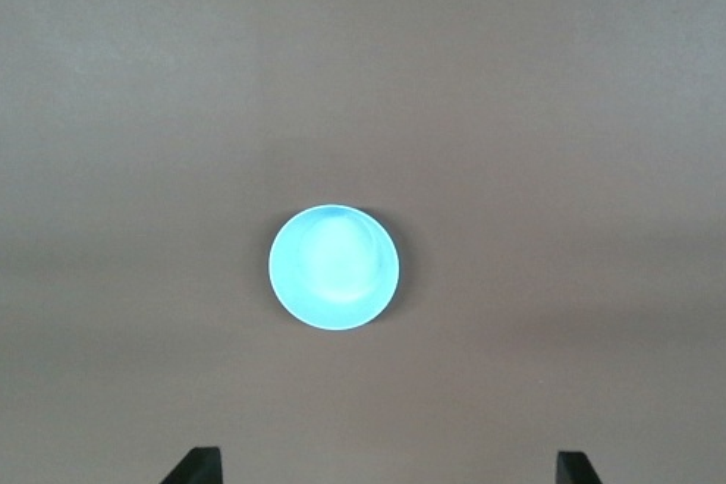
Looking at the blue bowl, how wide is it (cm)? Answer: 12.2cm.
